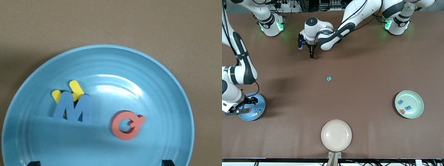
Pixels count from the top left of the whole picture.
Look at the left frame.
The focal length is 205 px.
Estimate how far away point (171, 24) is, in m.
0.233
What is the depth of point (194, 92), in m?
0.248
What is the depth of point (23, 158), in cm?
20.8
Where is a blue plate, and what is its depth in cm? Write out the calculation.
Position in the image: (177, 98)
Edge pixels: (2, 129), (194, 129)
Apparent span = 194 − 2 = 192 px
True span ≈ 19.3 cm
Distance from the camera = focal length × true span / apparent span = 205 × 19.3 / 192 = 20.6 cm
